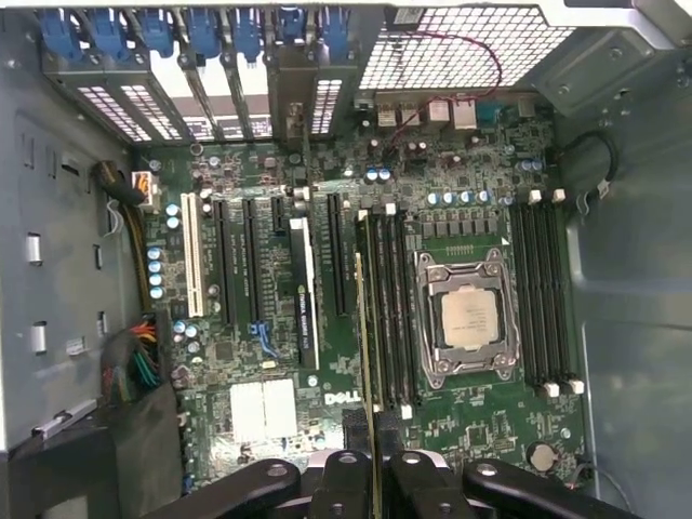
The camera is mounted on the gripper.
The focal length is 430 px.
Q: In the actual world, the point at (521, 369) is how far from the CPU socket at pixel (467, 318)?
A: Somewhere around 63mm.
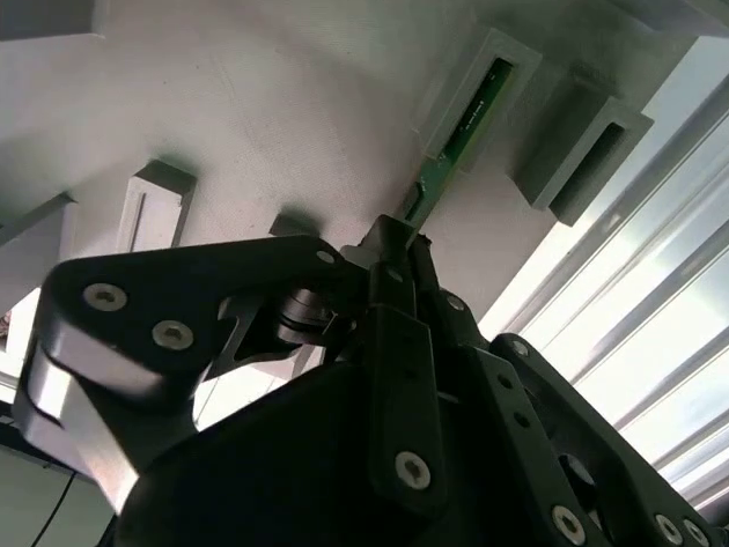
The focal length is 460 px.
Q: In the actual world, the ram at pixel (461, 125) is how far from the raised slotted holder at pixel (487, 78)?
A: Somewhere around 14mm.
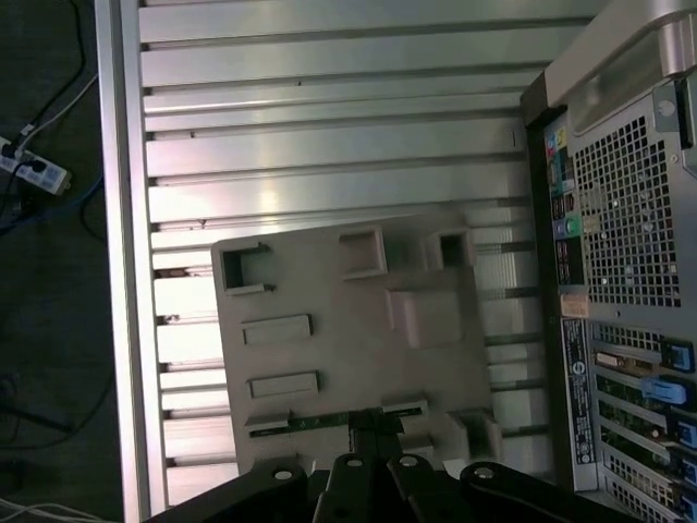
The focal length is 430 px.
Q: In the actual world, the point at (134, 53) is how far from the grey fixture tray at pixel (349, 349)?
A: Somewhere around 313mm.
